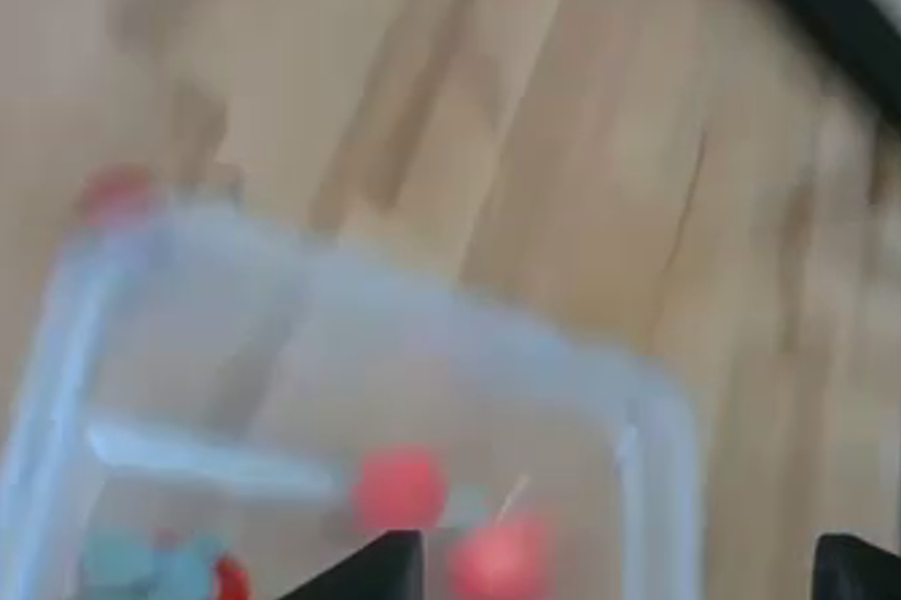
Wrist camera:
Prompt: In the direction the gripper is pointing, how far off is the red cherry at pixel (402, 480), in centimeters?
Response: 14.1

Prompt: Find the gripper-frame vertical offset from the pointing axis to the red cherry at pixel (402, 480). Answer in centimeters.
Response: down: 5.1

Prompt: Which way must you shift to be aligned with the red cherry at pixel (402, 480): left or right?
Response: left

